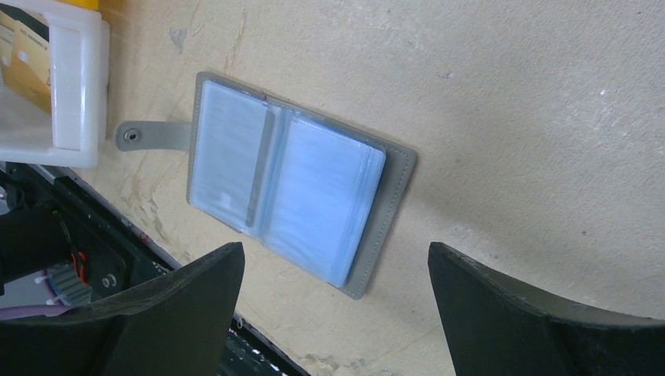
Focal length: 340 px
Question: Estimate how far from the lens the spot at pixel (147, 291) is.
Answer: Approx. 8.7 cm.

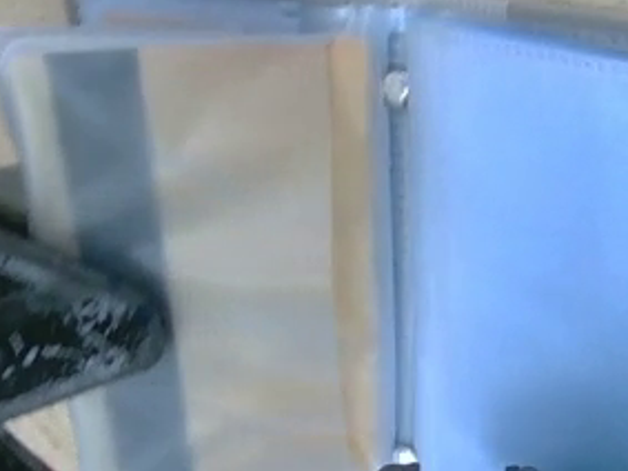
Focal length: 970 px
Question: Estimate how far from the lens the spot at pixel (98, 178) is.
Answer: Approx. 15.6 cm.

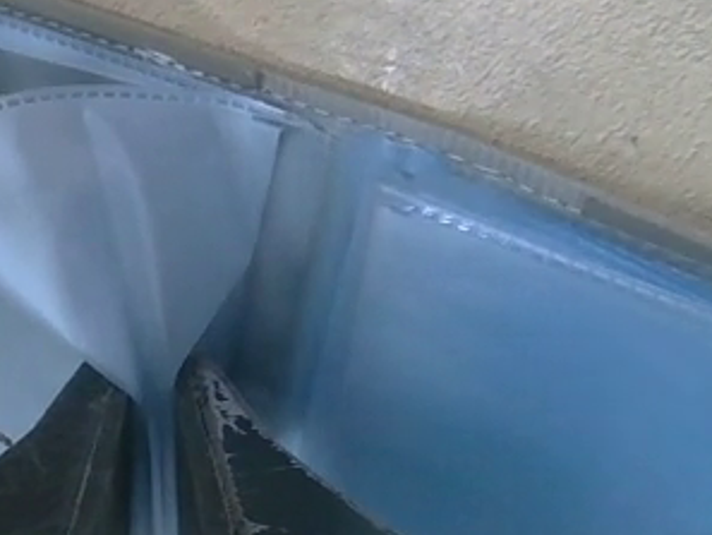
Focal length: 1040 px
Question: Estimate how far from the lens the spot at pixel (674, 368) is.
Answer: Approx. 12.6 cm.

